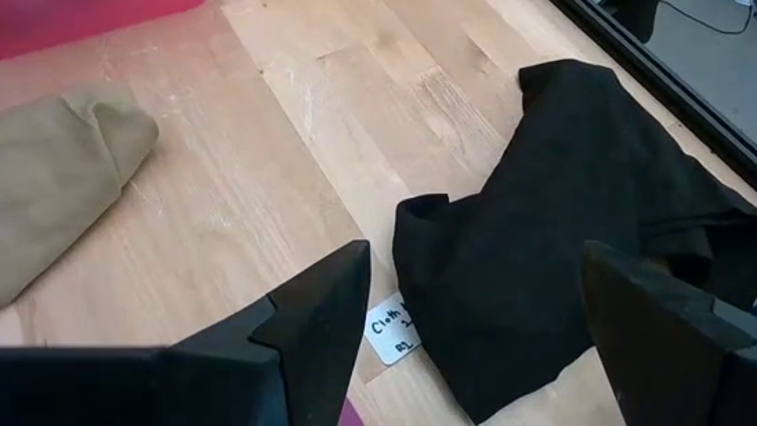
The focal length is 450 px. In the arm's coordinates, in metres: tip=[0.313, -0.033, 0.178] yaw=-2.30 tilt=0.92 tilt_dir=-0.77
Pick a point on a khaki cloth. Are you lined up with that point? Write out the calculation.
Khaki cloth: at (72, 141)
Where the gripper would land, going straight down: (433, 377)
Offset right in the picture: about -0.230 m
Offset up in the picture: about 0.127 m
Picture right, in the arm's axes = (cos(yaw), sin(yaw)) = (cos(-2.30), sin(-2.30)) = (-0.666, -0.746)
Picture up, in the arm's axes = (-sin(yaw), cos(yaw)) = (0.746, -0.666)
Move = offset right * picture right + offset up * picture up = -0.230 * (-0.666, -0.746) + 0.127 * (0.746, -0.666) = (0.248, 0.087) m
New position = tip + move = (0.313, -0.033) + (0.248, 0.087) = (0.561, 0.054) m
Distance to move = sqrt(0.248^2 + 0.087^2) = 0.263 m
Lined up (within 0.02 m)? 0.263 >= 0.02, so no
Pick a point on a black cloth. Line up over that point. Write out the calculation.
Black cloth: at (597, 179)
Where the gripper would land, going straight down: (433, 377)
Offset right in the picture: about 0.114 m
Offset up in the picture: about 0.126 m
Picture right, in the arm's axes = (cos(yaw), sin(yaw)) = (cos(-2.30), sin(-2.30)) = (-0.666, -0.746)
Picture up, in the arm's axes = (-sin(yaw), cos(yaw)) = (0.746, -0.666)
Move = offset right * picture right + offset up * picture up = 0.114 * (-0.666, -0.746) + 0.126 * (0.746, -0.666) = (0.018, -0.169) m
New position = tip + move = (0.313, -0.033) + (0.018, -0.169) = (0.331, -0.202) m
Distance to move = sqrt(0.018^2 + (-0.169)^2) = 0.170 m
Lined up to begin with (within 0.02 m)? 0.170 >= 0.02, so no
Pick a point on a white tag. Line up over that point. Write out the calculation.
White tag: at (391, 334)
Where the gripper would land, going straight down: (433, 377)
Offset right in the picture: about -0.026 m
Offset up in the picture: about 0.025 m
Picture right, in the arm's axes = (cos(yaw), sin(yaw)) = (cos(-2.30), sin(-2.30)) = (-0.666, -0.746)
Picture up, in the arm's axes = (-sin(yaw), cos(yaw)) = (0.746, -0.666)
Move = offset right * picture right + offset up * picture up = -0.026 * (-0.666, -0.746) + 0.025 * (0.746, -0.666) = (0.036, 0.003) m
New position = tip + move = (0.313, -0.033) + (0.036, 0.003) = (0.349, -0.030) m
Distance to move = sqrt(0.036^2 + 0.003^2) = 0.036 m
Lined up to begin with (within 0.02 m)? 0.036 >= 0.02, so no
